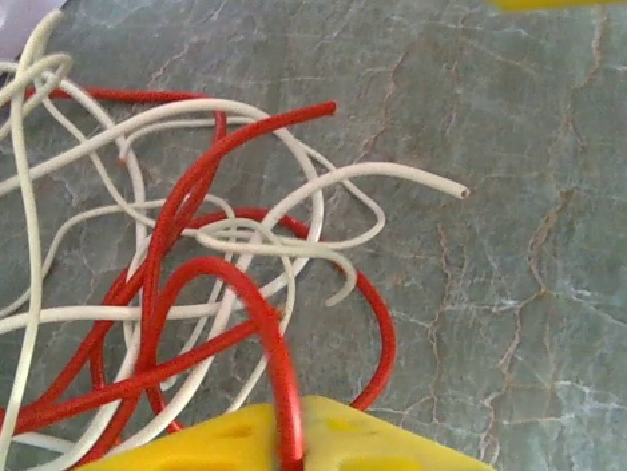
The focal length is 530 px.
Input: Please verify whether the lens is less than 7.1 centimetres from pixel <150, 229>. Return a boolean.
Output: false
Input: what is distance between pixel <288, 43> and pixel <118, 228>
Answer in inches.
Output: 3.1 inches
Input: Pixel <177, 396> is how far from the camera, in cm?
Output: 11.4 centimetres
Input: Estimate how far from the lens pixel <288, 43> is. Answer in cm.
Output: 16.9 centimetres
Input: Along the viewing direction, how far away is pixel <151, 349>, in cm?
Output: 10.4 centimetres
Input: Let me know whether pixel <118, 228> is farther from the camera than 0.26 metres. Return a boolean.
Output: false
